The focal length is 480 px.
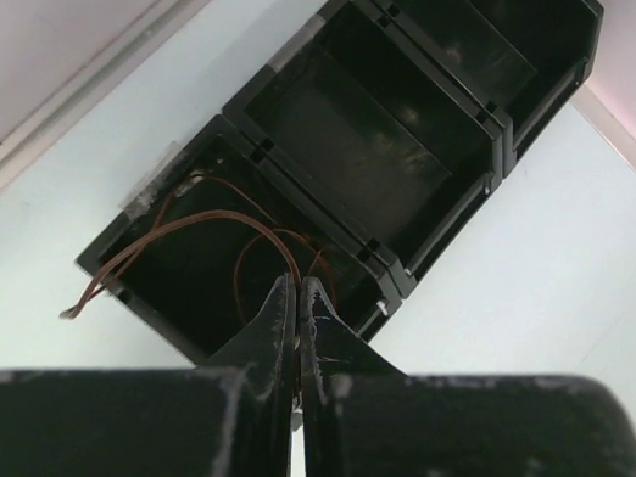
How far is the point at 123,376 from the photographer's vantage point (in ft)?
0.115

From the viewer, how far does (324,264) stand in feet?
1.215

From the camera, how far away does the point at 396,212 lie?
0.385 meters

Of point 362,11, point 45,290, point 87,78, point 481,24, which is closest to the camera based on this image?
point 362,11

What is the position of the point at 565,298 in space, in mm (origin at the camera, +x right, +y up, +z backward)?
(211, -51, -411)

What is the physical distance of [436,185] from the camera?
1.286ft

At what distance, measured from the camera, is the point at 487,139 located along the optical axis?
32.6 centimetres

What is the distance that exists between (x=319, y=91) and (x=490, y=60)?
154 millimetres

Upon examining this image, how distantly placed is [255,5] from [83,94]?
5.99 inches

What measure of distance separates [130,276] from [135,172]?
9.5 cm

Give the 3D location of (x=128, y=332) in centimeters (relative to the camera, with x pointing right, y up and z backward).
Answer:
(-14.0, -7.0, -34.7)

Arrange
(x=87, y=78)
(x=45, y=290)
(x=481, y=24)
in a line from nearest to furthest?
(x=45, y=290)
(x=87, y=78)
(x=481, y=24)

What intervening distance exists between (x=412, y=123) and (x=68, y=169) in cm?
26.5

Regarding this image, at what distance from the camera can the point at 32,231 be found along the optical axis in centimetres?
33.7

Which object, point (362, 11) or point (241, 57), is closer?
point (362, 11)

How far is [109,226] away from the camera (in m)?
0.271

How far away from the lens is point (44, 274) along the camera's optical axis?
338 millimetres

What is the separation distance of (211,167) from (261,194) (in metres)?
0.043

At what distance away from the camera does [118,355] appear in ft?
1.130

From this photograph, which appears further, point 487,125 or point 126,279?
point 487,125

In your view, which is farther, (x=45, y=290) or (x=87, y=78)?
(x=87, y=78)

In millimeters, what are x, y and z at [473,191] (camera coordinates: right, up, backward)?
(115, 35, -354)

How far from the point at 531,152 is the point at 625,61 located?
0.095m
